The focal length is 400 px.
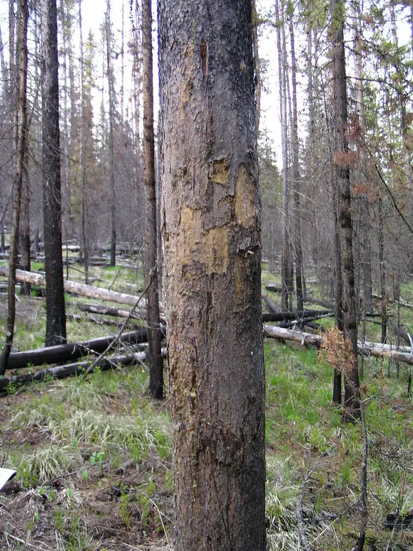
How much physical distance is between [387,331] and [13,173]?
12165mm

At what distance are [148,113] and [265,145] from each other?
29.5 feet

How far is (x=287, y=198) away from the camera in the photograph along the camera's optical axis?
526 inches

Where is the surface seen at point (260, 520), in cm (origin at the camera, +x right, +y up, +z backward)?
(23, -106, -172)

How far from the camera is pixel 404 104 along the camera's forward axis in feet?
22.5

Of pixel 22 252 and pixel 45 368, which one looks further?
pixel 22 252

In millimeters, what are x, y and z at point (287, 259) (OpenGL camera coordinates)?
(2837, 567, -13914)

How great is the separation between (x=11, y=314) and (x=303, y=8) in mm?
6748

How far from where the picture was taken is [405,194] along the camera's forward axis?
11891 mm

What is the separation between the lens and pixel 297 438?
5.93 meters

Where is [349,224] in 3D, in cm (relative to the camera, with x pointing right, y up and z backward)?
(238, 84, -660)

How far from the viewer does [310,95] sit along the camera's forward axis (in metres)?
7.14

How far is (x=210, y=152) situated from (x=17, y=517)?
3.49 metres

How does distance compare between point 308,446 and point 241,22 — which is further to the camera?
point 308,446

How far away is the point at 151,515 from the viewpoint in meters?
3.60

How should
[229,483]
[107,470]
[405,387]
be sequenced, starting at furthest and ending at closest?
[405,387]
[107,470]
[229,483]

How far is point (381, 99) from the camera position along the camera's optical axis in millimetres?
7004

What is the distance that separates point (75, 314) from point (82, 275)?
769 cm

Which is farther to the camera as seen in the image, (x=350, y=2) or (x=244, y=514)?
(x=350, y=2)

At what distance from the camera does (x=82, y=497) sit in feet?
12.3

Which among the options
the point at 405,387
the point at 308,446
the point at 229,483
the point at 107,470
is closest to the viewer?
the point at 229,483

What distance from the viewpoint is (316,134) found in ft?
25.5

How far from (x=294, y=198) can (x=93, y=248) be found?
50.8 ft
